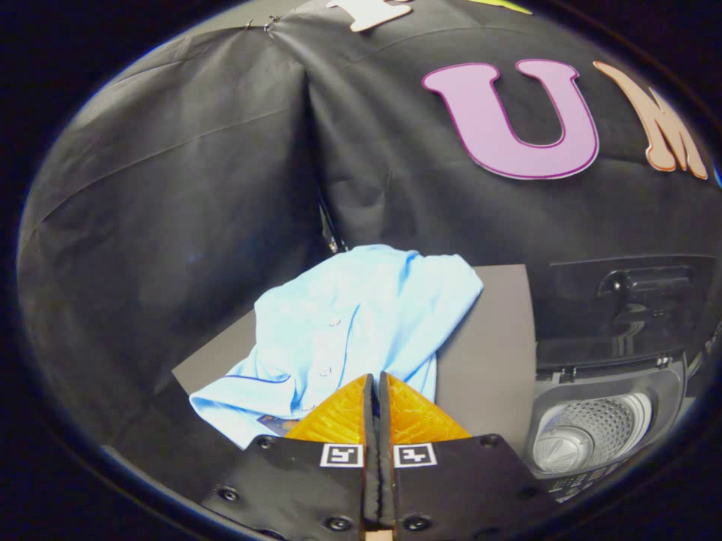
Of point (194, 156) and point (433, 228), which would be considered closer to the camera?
point (194, 156)

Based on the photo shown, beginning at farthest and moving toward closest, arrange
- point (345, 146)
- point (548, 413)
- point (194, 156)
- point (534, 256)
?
point (345, 146) → point (534, 256) → point (194, 156) → point (548, 413)

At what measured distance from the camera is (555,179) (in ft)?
1.032

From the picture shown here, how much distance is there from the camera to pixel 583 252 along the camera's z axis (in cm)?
34.5

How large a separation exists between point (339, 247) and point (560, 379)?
55.7cm

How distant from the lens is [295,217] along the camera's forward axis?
45.9 centimetres

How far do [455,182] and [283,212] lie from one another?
33.8 cm

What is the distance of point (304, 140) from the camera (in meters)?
0.453

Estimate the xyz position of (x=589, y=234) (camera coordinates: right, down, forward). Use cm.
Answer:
(43.9, -8.8, 32.1)

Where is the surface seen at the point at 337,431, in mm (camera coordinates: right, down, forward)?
(-12, 75, 80)

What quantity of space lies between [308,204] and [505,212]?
40.0cm

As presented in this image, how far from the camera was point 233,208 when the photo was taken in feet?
1.170

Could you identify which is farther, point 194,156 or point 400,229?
point 400,229

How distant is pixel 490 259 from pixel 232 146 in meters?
0.582

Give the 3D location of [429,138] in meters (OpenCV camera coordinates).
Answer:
(0.126, -0.300, 0.406)

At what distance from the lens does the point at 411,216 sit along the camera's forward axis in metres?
0.526

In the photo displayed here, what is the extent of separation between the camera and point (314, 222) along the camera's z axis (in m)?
0.508

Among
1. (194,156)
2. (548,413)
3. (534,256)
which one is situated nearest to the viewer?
(548,413)

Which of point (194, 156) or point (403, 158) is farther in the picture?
point (403, 158)

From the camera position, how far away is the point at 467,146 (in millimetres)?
378

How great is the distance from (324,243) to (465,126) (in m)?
0.400

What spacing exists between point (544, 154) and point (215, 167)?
22.18 inches

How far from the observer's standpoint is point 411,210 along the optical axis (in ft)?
1.693
